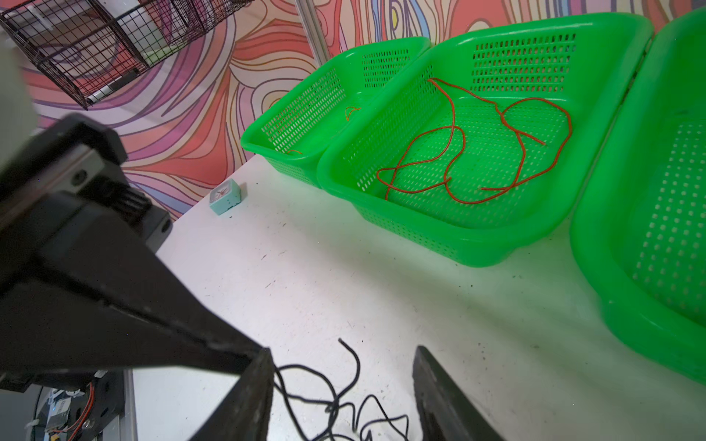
Question: The point at <237, 84> — depth?
Answer: Around 64.5 centimeters.

Question: In this photo, does the point at <596, 62> lie less than 13 centimeters from the point the shot was taken from? Answer yes or no.
Answer: No.

Question: Does the camera see the point at <229, 365> from a shorter distance than the point at <340, 159>? Answer yes or no.
Answer: Yes.

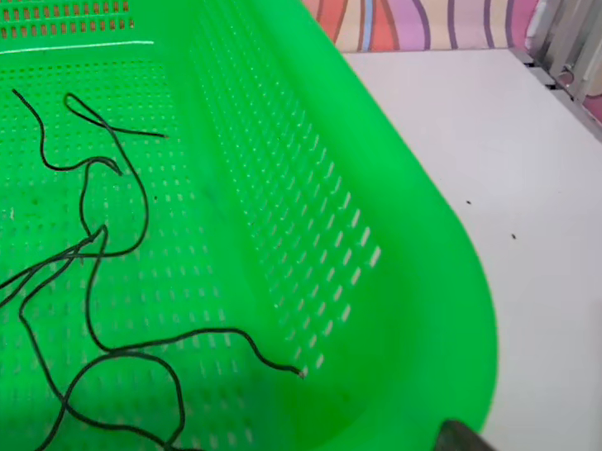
Question: The point at <595, 266> — depth?
Answer: Around 30.9 centimeters.

Question: In this photo, does the point at <72, 250> lie less than 10 centimeters from the point the shot was taken from? Answer yes or no.
Answer: No.

Question: Does the camera see the point at <586, 343> from a shorter distance than the point at <168, 344>? Answer yes or no.
Answer: No.

